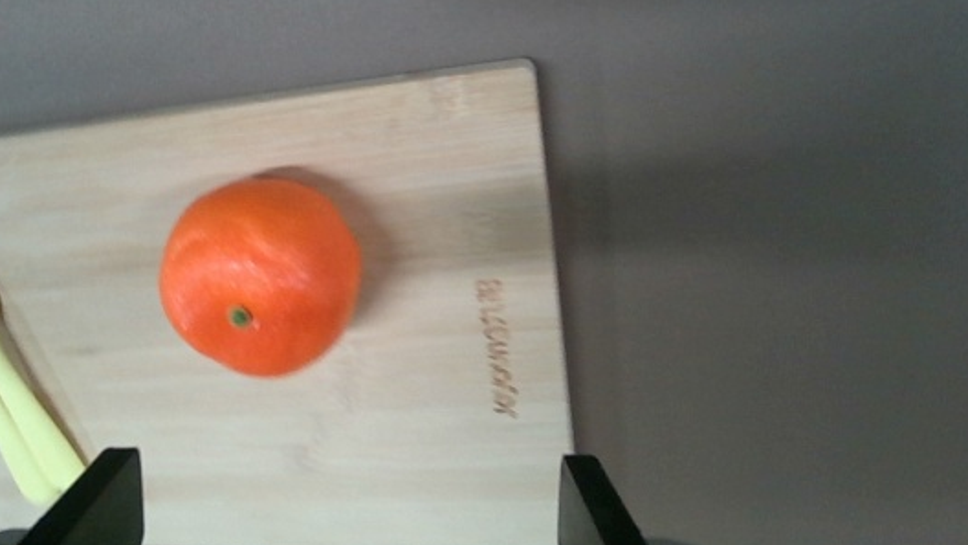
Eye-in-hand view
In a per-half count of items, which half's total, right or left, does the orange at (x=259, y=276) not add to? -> Right
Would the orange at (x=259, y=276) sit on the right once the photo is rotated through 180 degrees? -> Yes
